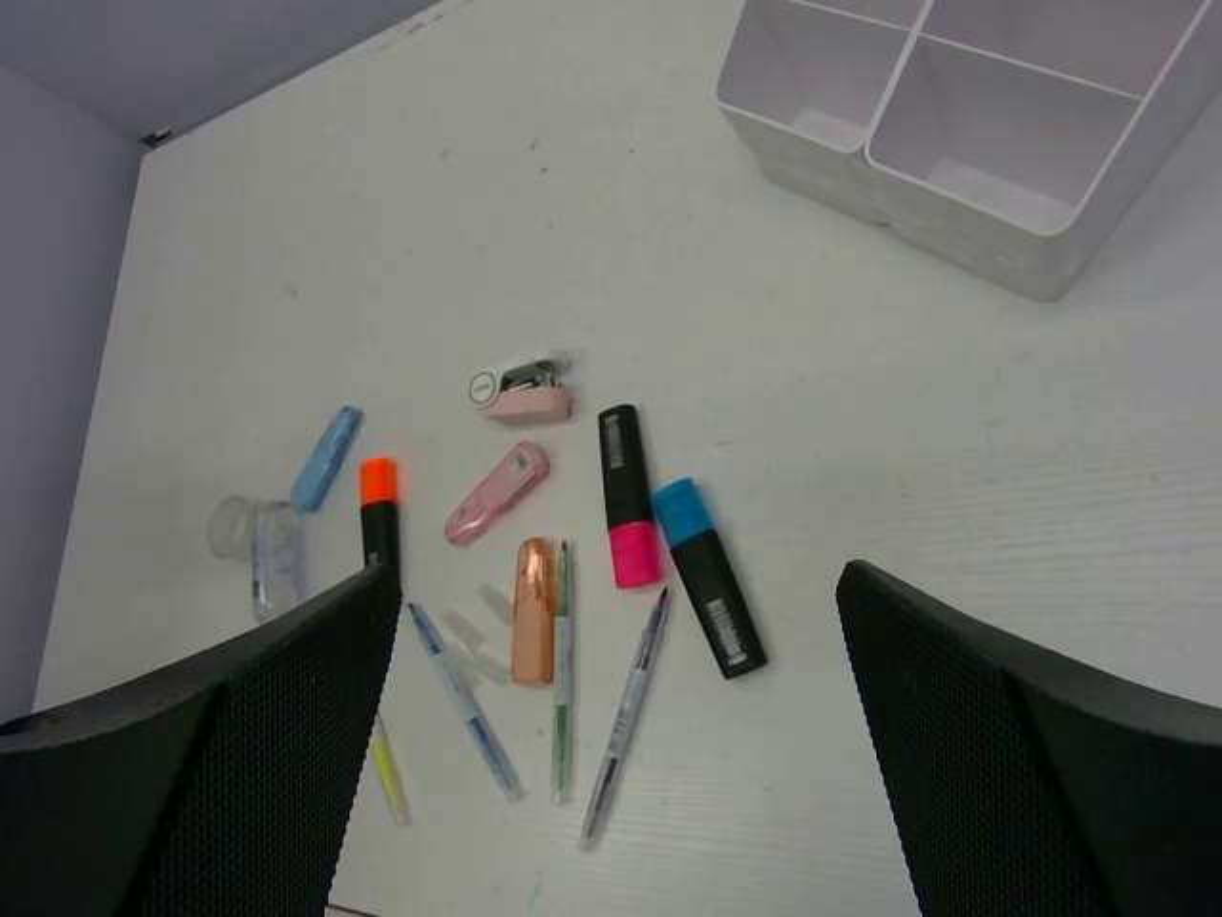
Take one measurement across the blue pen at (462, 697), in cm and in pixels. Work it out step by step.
Physical span ≈ 14.1 cm
Edges: (412, 605), (517, 798)
Apparent span = √((517 - 412)² + (798 - 605)²) = 220 px
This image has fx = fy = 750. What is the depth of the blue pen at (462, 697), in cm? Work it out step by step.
Distance = focal length · physical span / apparent span = 750 · 14.1 / 220 = 48.1 cm
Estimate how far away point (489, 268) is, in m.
0.534
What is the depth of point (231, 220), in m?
0.719
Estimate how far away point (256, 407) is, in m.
0.632
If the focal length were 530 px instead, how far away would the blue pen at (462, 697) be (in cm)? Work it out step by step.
Distance = focal length · physical span / apparent span = 530 · 14.1 / 220 = 34.0 cm
